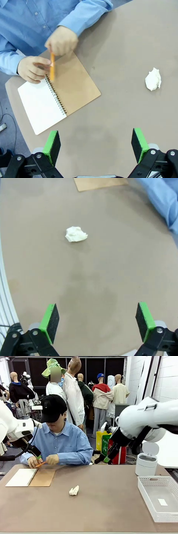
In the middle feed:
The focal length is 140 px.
Query: With the gripper opened to 5 cm, will the paper at (75, 234) fit between the fingers? True or false?
Result: false
